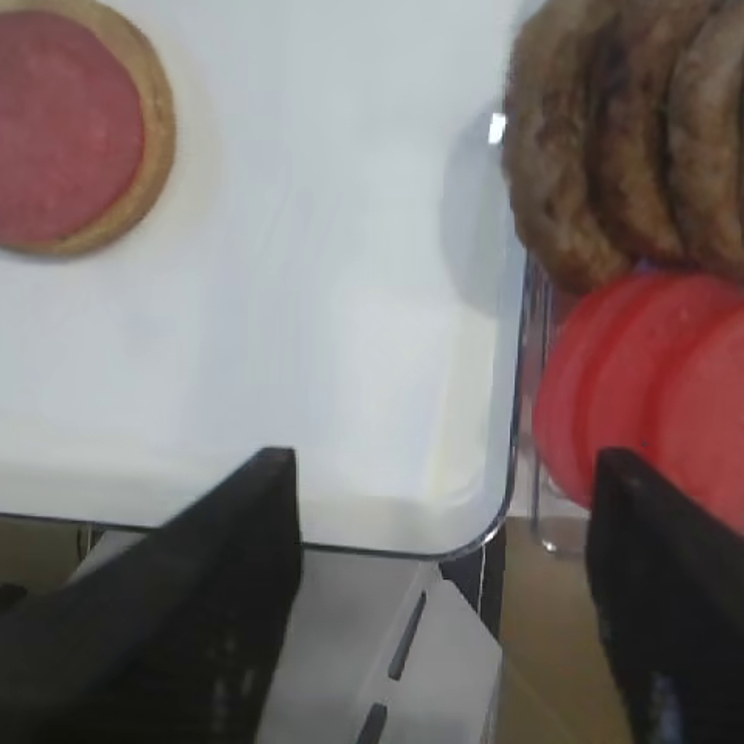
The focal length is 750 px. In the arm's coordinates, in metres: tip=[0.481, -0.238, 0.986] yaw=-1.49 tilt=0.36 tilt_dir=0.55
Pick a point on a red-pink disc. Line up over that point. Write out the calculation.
Red-pink disc: pixel (34, 124)
Where the gripper would land: (513, 393)
Offset right in the picture ≈ -0.164 m
Offset up in the picture ≈ 0.093 m
Picture right, in the arm's axes = (cos(yaw), sin(yaw)) = (cos(-1.49), sin(-1.49)) = (0.081, -0.997)
Picture up, in the arm's axes = (-sin(yaw), cos(yaw)) = (0.997, 0.081)
Move = offset right · picture right + offset up · picture up = -0.164 · (0.081, -0.997) + 0.093 · (0.997, 0.081) = (0.079, 0.171) m
New position = tip + move = (0.481, -0.238) + (0.079, 0.171) = (0.560, -0.067) m
Length of the move = √(0.079² + 0.171²) = 0.188 m
Lined up before the move (within 0.02 m)? 0.188 ≥ 0.02, so no
